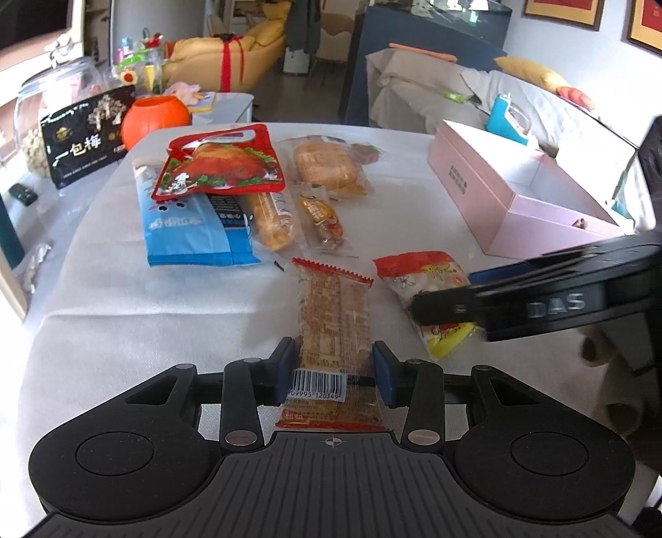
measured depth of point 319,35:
1.48 meters.
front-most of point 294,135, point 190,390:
Point 190,390.
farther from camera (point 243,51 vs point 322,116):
Point 322,116.
